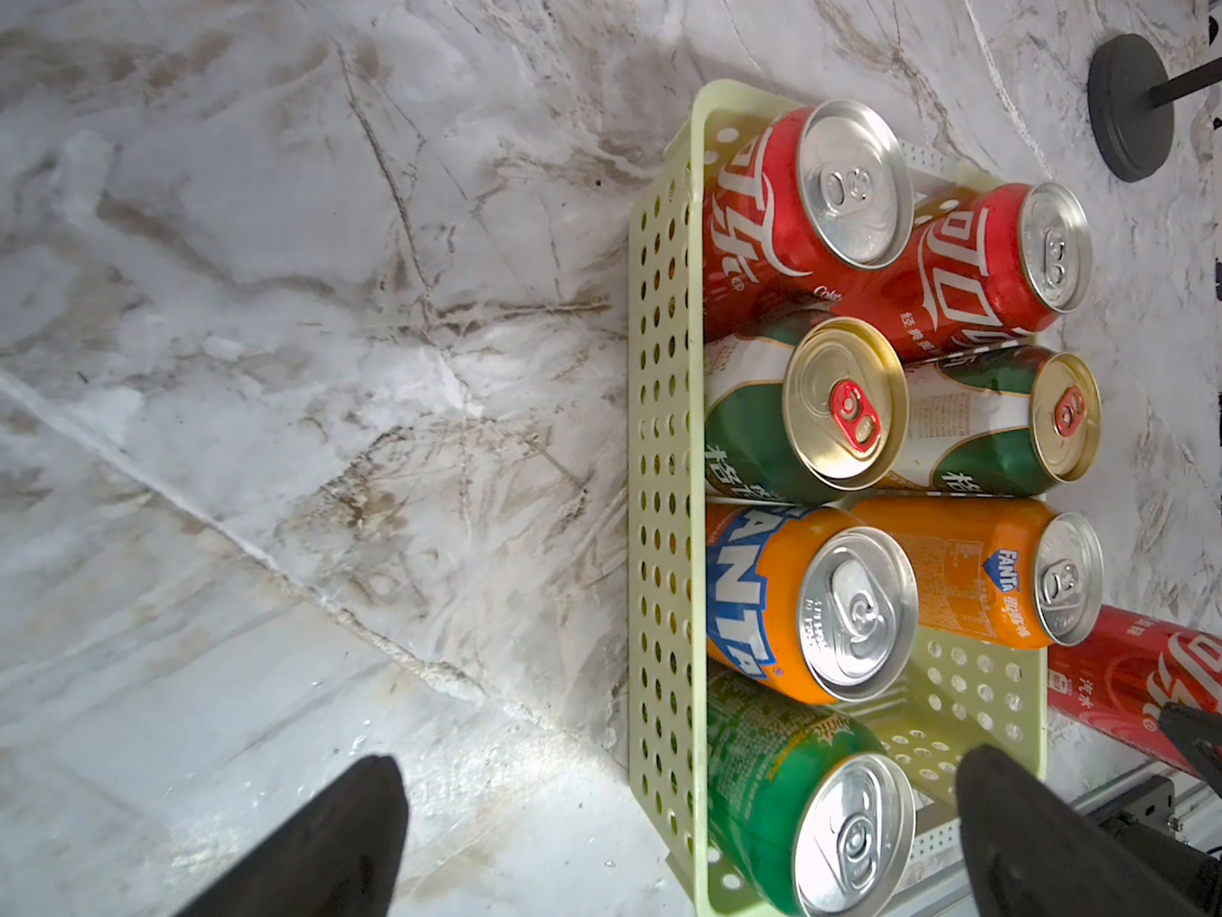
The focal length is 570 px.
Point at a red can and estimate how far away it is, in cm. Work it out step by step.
Pixel: (991, 269)
Edge pixels: (937, 217), (997, 342)
Span in pixels = √((997 - 937)² + (342 - 217)²) = 139 px
Real span ≈ 6.0 cm
Depth = focal length × real span / span in pixels = 570 × 6.0 / 139 = 24.6 cm
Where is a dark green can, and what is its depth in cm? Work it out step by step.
Pixel: (810, 819)
Edge pixels: (708, 771), (909, 853)
Span in pixels = √((909 - 708)² + (853 - 771)²) = 217 px
Real span ≈ 7.2 cm
Depth = focal length × real span / span in pixels = 570 × 7.2 / 217 = 18.9 cm
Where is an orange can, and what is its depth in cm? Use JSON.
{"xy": [1008, 559], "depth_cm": 24.7}
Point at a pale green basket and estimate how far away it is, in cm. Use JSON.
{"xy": [969, 695], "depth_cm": 32.8}
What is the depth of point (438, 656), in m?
0.236
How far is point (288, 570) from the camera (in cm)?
21.2
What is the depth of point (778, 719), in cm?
20.4
